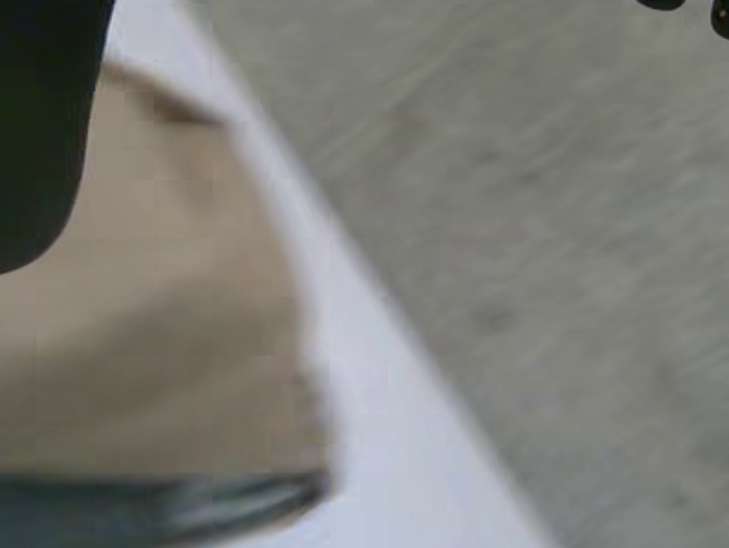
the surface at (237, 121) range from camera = 65 centimetres
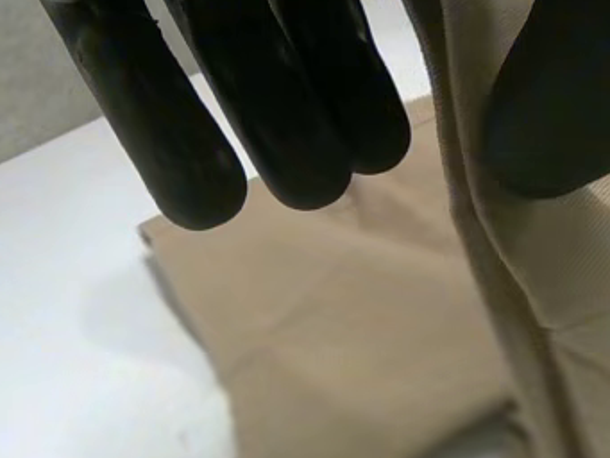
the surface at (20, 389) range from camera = 51 centimetres
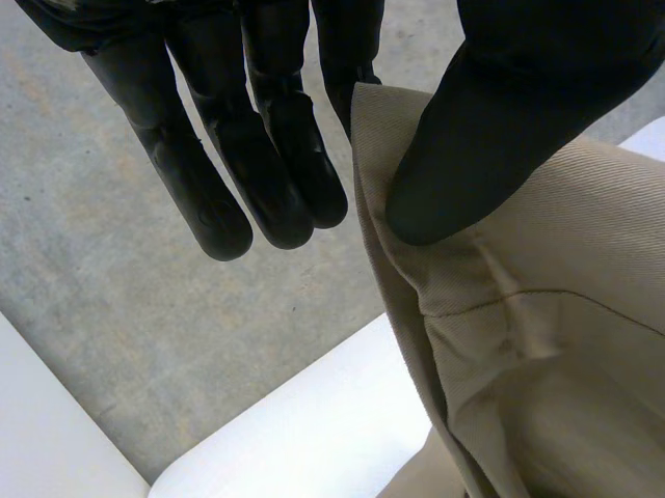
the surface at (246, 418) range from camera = 68 centimetres
